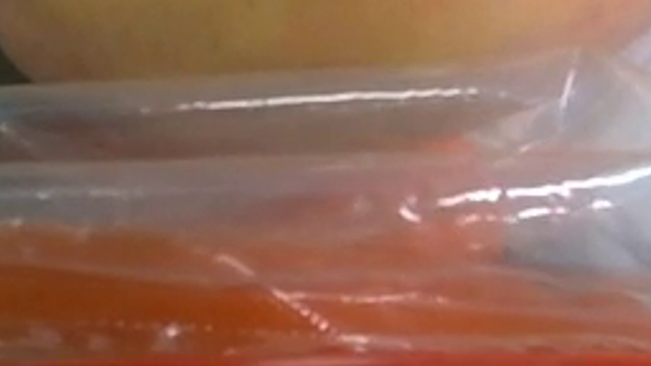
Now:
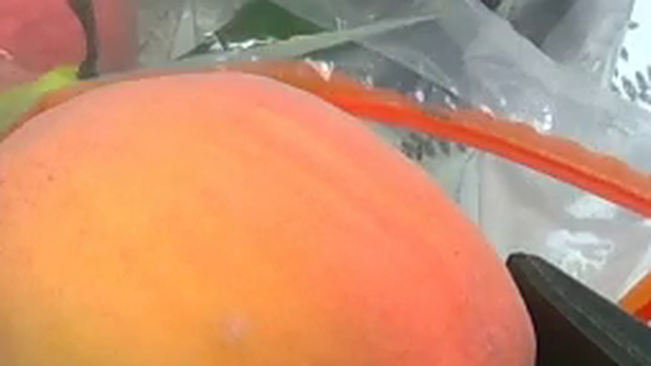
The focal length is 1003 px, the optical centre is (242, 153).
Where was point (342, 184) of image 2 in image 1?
moved
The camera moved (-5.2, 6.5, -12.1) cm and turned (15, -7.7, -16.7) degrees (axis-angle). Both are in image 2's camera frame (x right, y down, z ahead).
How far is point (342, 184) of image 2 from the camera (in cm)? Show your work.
In image 1: it moved, so can't triangulate
Depth by eye ≈ 10.7 cm
